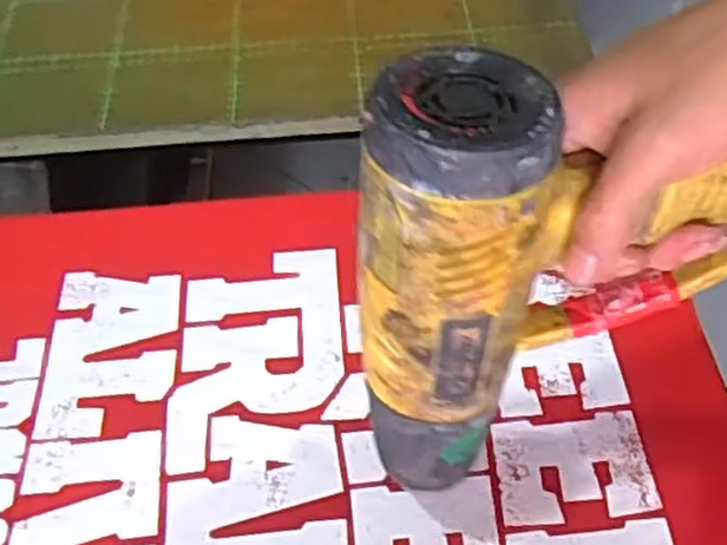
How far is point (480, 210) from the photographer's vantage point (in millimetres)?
285

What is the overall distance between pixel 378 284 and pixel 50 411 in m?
0.28

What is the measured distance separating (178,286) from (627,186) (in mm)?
357

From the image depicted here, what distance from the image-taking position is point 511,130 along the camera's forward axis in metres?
0.28

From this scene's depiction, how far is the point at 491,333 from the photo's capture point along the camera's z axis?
33.6cm

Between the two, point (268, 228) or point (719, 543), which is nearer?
point (719, 543)

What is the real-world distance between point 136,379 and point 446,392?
0.25m

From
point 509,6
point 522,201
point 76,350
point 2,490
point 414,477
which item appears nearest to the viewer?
point 522,201

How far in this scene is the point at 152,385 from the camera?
532 mm

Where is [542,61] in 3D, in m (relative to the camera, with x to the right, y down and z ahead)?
(0.157, -0.184, 0.736)

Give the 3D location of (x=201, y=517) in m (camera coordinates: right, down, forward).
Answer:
(-0.088, 0.134, 0.473)

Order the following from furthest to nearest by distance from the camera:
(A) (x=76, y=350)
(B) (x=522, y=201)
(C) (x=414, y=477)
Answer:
1. (A) (x=76, y=350)
2. (C) (x=414, y=477)
3. (B) (x=522, y=201)

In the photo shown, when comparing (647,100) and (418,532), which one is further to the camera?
(418,532)

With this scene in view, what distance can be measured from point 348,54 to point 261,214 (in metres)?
0.21

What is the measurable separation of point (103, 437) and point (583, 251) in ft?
1.06

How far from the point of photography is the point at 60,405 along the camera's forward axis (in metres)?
0.53

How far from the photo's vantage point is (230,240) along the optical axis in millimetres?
597

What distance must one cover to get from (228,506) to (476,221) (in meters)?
0.27

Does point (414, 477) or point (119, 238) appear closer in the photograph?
point (414, 477)

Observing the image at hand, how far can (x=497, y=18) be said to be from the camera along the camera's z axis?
77.2 centimetres

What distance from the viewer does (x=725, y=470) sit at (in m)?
0.47

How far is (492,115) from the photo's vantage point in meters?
0.29

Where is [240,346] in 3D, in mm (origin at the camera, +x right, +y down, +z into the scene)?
(-77, 47, 545)
